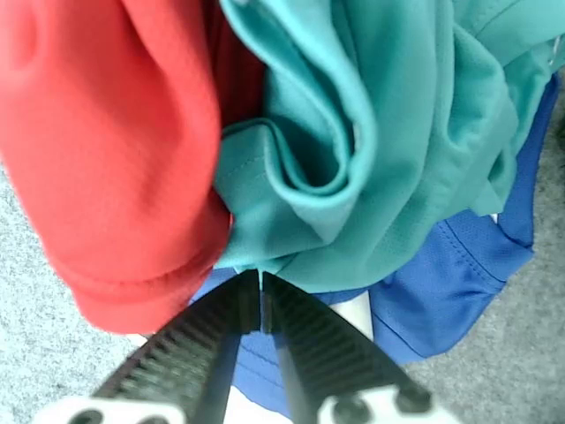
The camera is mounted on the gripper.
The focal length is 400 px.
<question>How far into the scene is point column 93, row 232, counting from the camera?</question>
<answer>3.0 in</answer>
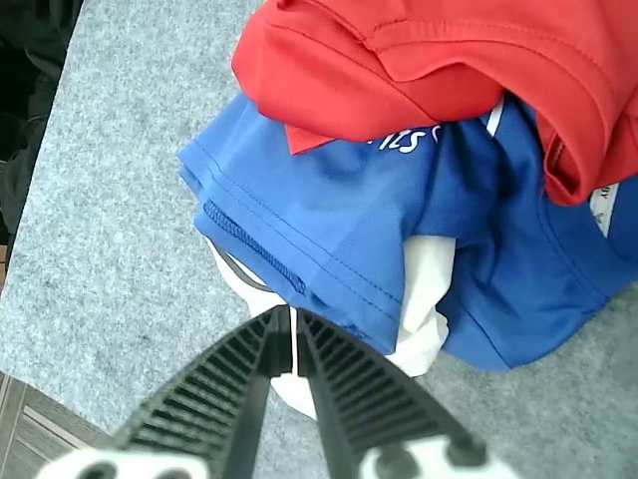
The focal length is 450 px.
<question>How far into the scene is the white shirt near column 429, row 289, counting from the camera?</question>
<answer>7.3 in</answer>
